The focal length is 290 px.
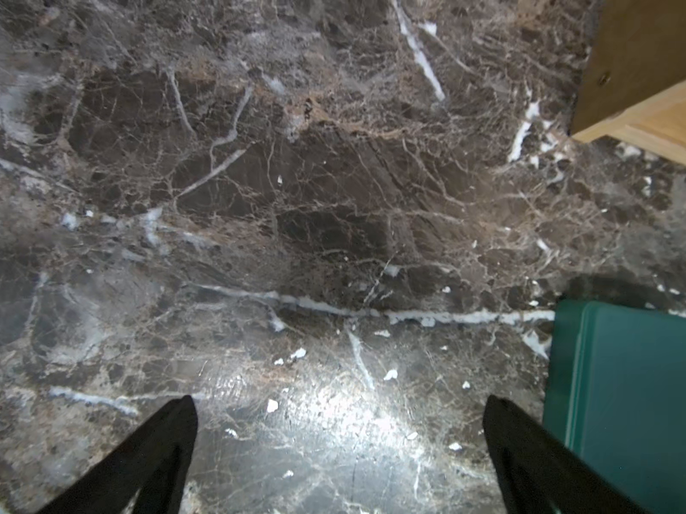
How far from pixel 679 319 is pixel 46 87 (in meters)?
0.368

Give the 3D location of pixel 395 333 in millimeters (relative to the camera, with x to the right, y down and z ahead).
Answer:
(30, 42, 168)

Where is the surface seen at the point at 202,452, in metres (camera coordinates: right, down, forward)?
(-0.077, 0.100, 0.162)

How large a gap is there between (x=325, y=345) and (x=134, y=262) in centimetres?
11.4

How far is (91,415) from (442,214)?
22.1 centimetres

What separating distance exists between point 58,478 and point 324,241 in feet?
0.605

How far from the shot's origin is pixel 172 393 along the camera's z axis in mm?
161

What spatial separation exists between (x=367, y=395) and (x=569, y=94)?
0.213 metres

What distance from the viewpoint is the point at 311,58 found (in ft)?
0.551

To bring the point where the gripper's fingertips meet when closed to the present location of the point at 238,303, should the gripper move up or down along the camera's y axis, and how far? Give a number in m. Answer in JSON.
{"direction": "up", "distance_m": 0.024}

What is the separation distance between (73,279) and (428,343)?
20.0cm

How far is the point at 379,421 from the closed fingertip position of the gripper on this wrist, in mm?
83

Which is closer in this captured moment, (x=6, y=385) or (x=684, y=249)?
(x=6, y=385)

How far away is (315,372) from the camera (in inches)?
6.51

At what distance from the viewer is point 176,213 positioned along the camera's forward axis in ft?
0.533

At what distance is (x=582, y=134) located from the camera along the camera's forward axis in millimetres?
170

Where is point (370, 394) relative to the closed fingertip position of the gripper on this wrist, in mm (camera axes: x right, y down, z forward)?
(15, 25, 71)

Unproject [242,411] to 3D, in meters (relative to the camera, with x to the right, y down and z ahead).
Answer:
(-0.056, 0.080, 0.163)

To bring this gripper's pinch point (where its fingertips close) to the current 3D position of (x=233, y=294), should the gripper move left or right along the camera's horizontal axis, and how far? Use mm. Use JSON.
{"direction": "left", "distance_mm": 62}

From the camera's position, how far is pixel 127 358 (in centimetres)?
16.0

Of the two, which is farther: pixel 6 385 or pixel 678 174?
pixel 678 174

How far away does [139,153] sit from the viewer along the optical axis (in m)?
0.162

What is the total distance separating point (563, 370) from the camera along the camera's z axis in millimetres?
162

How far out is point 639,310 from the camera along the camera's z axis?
6.17 inches
